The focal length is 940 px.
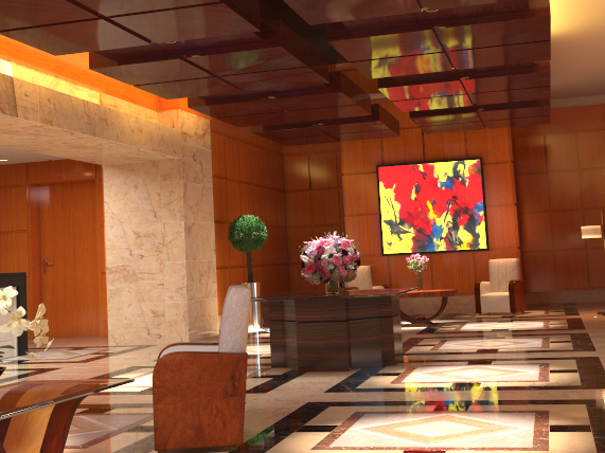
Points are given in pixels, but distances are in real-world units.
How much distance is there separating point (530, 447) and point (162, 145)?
8.98m

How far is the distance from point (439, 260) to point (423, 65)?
24.7 ft

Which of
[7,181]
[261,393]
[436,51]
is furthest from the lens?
[7,181]

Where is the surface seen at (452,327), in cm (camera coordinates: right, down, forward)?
(225, 151, 1429)

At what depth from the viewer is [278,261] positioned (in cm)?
1995

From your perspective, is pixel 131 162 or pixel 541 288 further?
pixel 541 288

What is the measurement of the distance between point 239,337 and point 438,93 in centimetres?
778

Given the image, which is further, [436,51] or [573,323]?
[573,323]

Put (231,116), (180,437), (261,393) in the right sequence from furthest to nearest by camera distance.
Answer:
(231,116), (261,393), (180,437)

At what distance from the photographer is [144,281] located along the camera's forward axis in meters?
14.2

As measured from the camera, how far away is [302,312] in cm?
951

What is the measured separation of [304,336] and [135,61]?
339 cm

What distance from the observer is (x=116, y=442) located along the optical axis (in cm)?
610

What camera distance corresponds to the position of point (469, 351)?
35.0 feet

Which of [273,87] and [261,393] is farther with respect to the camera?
[273,87]

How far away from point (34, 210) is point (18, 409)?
1252 cm

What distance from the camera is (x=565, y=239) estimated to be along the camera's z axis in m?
19.3

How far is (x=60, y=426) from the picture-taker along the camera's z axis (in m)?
4.86

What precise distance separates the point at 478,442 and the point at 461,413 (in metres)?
1.05

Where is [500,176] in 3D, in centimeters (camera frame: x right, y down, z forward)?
(368, -94, 1750)

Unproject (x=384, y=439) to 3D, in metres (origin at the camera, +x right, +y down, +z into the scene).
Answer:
(0.49, 1.28, 5.79)

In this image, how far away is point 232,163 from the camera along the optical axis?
17396mm

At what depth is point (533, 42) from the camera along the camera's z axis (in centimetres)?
992
